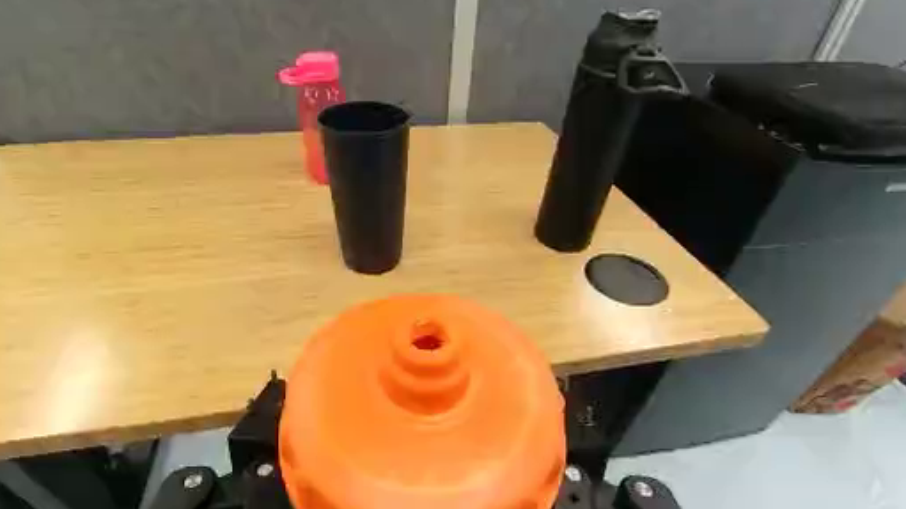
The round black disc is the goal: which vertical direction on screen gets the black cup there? down
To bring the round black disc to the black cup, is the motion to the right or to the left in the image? left
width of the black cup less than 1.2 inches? no
